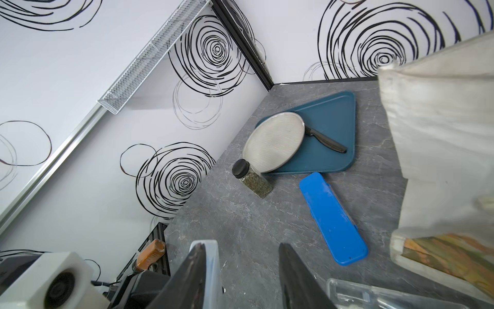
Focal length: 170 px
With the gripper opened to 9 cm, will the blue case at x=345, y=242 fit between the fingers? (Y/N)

Y.

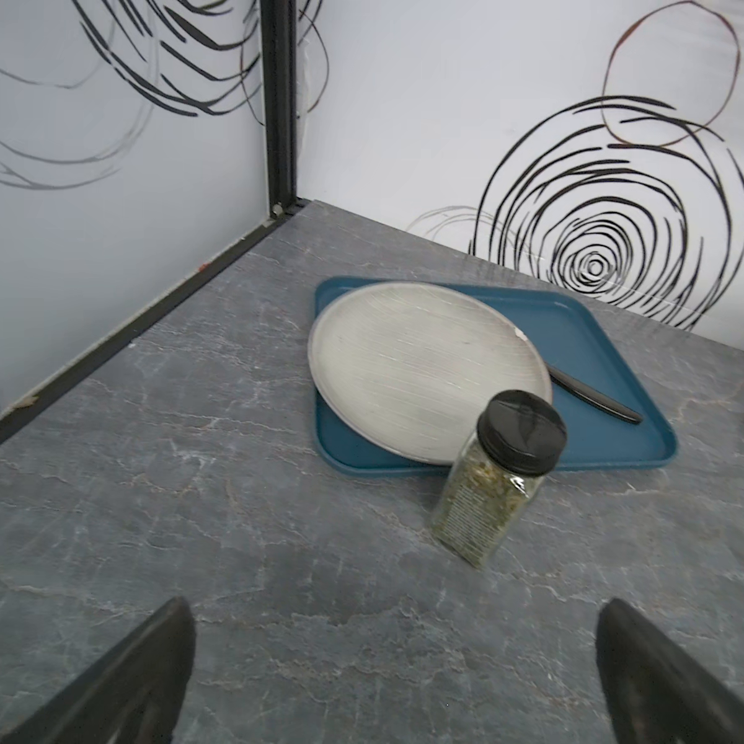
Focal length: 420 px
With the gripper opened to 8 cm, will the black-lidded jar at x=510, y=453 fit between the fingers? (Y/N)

Y.

